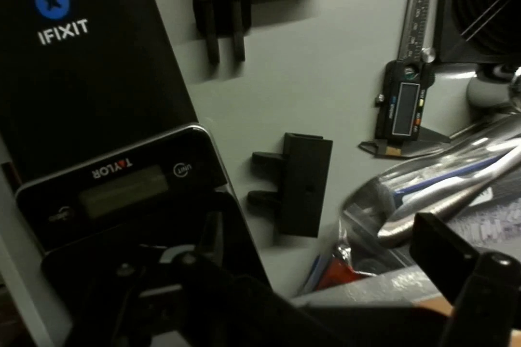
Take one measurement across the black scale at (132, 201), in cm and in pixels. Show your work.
Physical size ≈ 15.1 cm
Opposite edges: (43, 272), (237, 201)
Apparent size = sqrt((237 - 43)^2 + (272 - 201)^2) = 207 px
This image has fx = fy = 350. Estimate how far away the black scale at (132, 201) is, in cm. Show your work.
Depth = focal length * physical size / apparent size = 350 * 15.1 / 207 = 25.5 cm
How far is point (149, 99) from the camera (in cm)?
25.5
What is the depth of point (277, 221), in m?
0.286
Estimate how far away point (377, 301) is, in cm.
21.0
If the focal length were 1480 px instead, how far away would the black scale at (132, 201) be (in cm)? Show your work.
Depth = focal length * physical size / apparent size = 1480 * 15.1 / 207 = 108.0 cm
